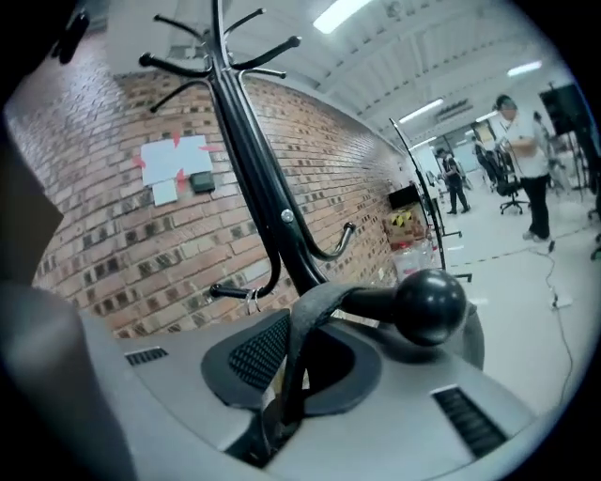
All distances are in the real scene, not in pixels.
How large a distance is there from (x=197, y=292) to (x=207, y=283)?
4.8 centimetres

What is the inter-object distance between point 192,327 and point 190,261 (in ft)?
0.770

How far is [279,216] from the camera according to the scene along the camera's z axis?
0.155 meters

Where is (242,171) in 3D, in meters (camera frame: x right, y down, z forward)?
(-0.071, -0.083, 0.154)

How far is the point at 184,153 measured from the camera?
17.47 inches

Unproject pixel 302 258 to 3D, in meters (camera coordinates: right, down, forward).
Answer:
(0.001, 0.021, 0.159)

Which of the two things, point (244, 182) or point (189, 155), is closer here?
point (244, 182)

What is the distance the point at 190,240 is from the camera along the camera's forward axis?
0.434m

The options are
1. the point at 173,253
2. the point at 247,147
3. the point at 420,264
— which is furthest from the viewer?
the point at 420,264

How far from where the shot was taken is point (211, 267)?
0.465 metres

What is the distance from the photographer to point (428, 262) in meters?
1.417

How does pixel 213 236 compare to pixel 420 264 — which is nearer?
pixel 213 236

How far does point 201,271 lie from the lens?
0.441 metres

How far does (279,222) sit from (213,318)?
1.659 feet

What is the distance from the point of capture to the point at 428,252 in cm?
141.6

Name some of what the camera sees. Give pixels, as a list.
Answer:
- round knob [429,305]
- grey bag strap [305,329]

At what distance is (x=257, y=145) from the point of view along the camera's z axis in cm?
15.1

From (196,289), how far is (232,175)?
1.616 ft
